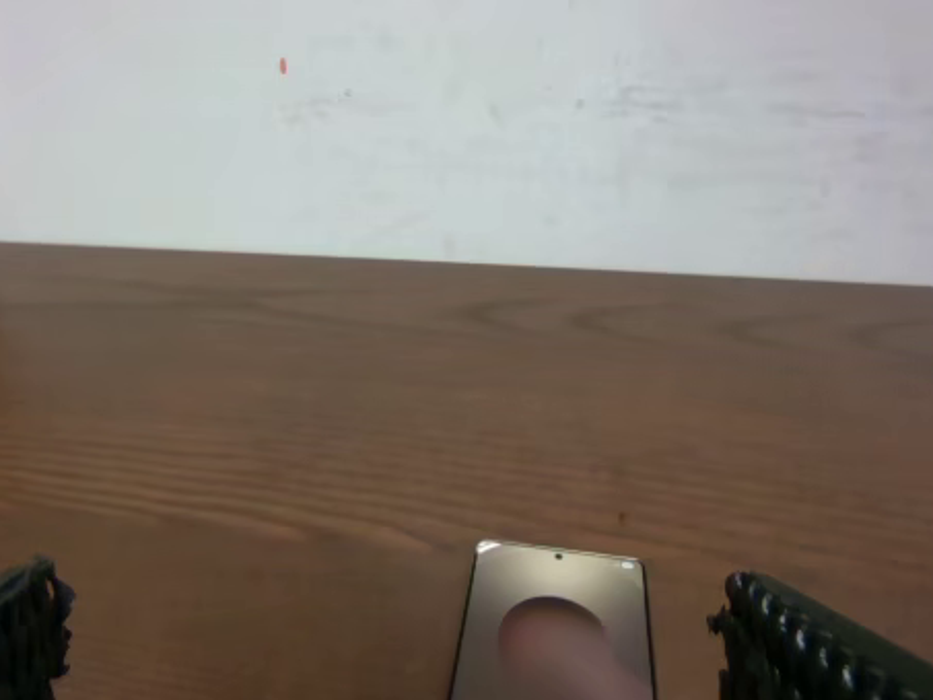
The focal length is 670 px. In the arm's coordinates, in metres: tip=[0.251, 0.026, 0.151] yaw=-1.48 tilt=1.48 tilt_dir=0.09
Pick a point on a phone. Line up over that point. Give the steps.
Phone: pixel (553, 682)
Going straight down, the gripper lands: below the image
Error right in the image ≈ 0.057 m
Error up in the image ≈ 0.094 m
Image right, in the arm's axes = (cos(yaw), sin(yaw)) = (cos(-1.48), sin(-1.48)) = (0.091, -0.996)
Image up, in the arm's axes = (-sin(yaw), cos(yaw)) = (0.996, 0.091)
Move = error right × image right + error up × image up = 0.057 × (0.091, -0.996) + 0.094 × (0.996, 0.091) = (0.099, -0.048) m
Target = tip + move = (0.251, 0.026) + (0.099, -0.048) = (0.350, -0.022) m
Distance to move = √(0.099² + (-0.048)²) = 0.110 m
Lined up before the move (within 0.02 m)? 0.110 ≥ 0.02, so no
